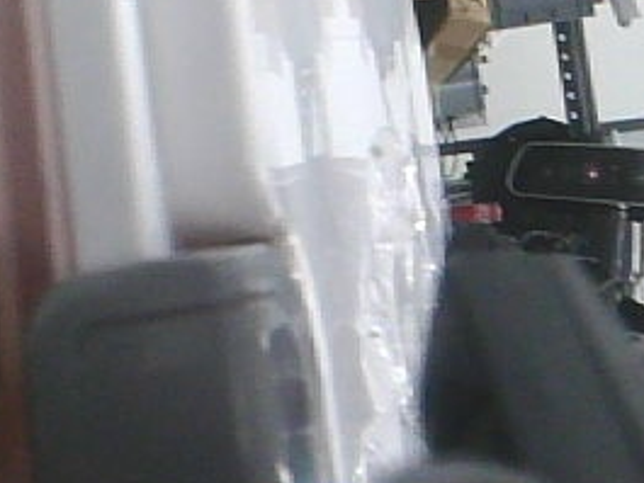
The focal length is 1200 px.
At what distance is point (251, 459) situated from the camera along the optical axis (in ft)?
0.288

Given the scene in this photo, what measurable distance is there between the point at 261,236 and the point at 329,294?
0.055 m

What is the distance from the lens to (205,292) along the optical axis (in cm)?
9.1

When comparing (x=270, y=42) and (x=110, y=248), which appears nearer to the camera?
(x=110, y=248)

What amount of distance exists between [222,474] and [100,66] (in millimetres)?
36

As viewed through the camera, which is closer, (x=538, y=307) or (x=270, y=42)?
(x=538, y=307)

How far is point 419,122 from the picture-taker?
26.0 centimetres

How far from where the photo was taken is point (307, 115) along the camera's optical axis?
0.517 feet

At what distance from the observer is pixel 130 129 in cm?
10.1

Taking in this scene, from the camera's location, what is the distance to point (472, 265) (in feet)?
0.321

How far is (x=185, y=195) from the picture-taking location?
0.103 metres

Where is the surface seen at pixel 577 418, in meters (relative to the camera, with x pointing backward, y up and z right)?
(-0.084, -0.011, 0.016)

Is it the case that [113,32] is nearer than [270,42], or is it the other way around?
[113,32]

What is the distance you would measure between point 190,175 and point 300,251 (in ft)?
0.083

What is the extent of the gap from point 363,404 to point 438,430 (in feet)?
0.242

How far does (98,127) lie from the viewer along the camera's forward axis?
101 millimetres

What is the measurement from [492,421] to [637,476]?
0.010 metres

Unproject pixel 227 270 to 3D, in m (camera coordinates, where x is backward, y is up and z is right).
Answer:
(-0.091, -0.002, -0.007)

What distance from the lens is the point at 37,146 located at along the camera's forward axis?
10.8 centimetres

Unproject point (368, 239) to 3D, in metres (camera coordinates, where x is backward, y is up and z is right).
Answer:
(-0.189, 0.000, 0.007)

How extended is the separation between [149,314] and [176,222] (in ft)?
0.047
